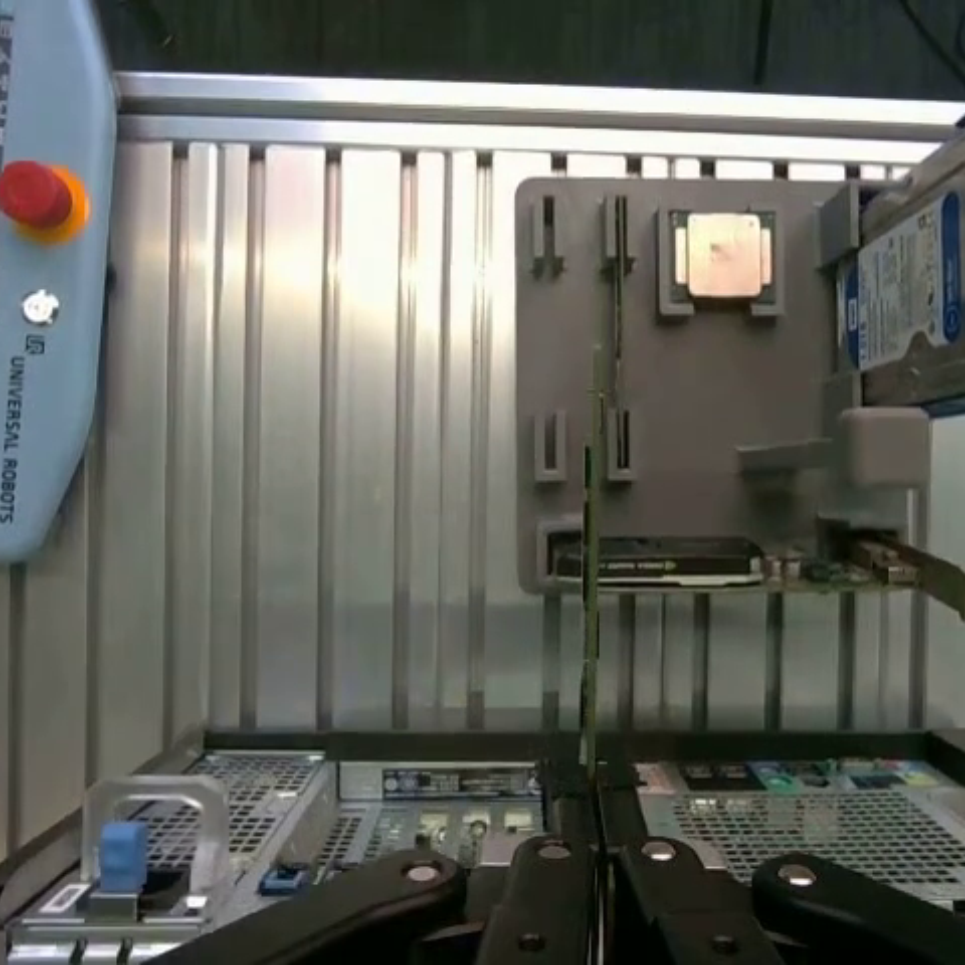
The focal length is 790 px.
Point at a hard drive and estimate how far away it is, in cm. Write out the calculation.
Position in the image: (955, 286)
Endpoints: (952, 142), (955, 399)
Size in pixels = √((955 − 952)² + (399 − 142)²) = 257 px
Actual size ≈ 9.9 cm
Depth = focal length × actual size ÷ size in pixels = 790 × 9.9 ÷ 257 = 30.4 cm
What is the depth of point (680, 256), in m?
0.40
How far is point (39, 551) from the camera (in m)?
0.41
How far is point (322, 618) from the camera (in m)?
0.41
